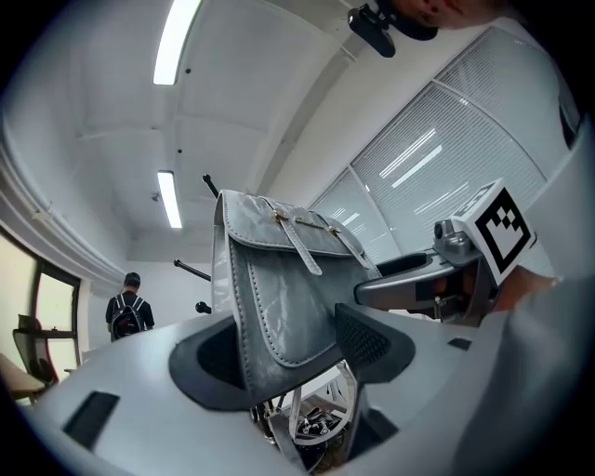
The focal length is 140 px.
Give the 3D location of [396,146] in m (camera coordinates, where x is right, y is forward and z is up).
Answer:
(0.775, 0.846, 0.713)

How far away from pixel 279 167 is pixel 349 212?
5.459 ft

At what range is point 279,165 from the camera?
2.29 metres

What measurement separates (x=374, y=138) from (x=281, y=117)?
1.23 metres

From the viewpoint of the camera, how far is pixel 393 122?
819mm

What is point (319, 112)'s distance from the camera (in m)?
1.55

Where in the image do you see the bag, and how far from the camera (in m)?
[280,289], 0.083 m

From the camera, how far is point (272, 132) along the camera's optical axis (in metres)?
1.66

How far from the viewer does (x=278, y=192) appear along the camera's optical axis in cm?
243.2

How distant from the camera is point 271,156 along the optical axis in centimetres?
197.0

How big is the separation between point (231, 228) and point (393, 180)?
1201 millimetres

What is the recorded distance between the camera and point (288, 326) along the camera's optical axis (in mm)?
70

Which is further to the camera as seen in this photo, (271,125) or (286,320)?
(271,125)

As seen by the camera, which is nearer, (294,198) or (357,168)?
(357,168)

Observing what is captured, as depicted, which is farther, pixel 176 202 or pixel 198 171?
pixel 198 171

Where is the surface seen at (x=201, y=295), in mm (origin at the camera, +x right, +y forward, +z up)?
(-2099, 2594, -1267)

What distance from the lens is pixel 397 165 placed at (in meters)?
0.86

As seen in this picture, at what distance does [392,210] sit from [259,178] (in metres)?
2.08
